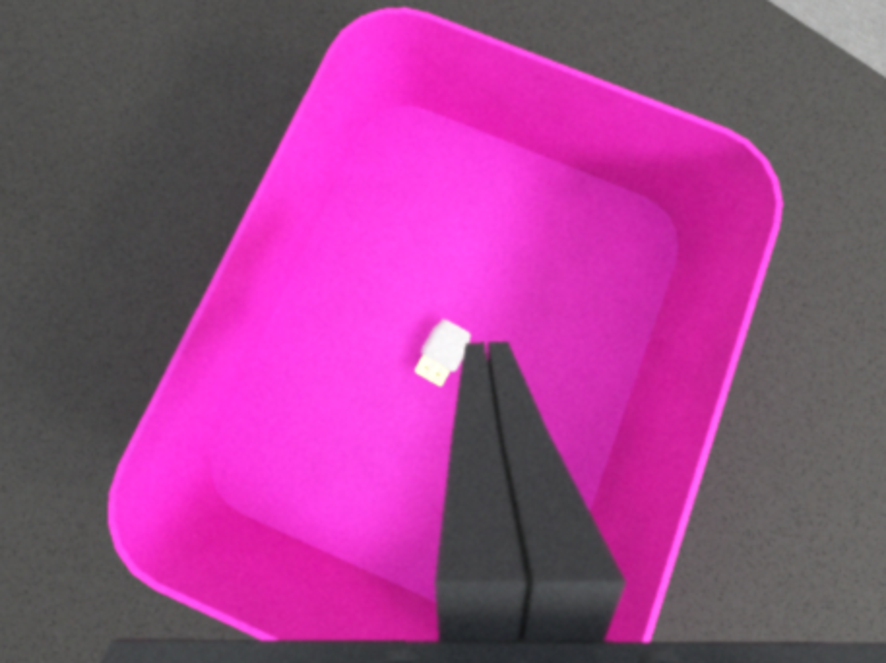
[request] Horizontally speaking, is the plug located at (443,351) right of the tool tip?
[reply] No.
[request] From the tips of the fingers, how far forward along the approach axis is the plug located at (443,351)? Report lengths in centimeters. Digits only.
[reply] 7.3
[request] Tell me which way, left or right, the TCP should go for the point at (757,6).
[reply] right
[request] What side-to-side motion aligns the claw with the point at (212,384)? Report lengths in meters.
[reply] 0.109 to the left
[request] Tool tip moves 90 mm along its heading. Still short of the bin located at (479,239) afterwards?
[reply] Yes.
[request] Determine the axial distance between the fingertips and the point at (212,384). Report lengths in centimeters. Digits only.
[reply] 4.4
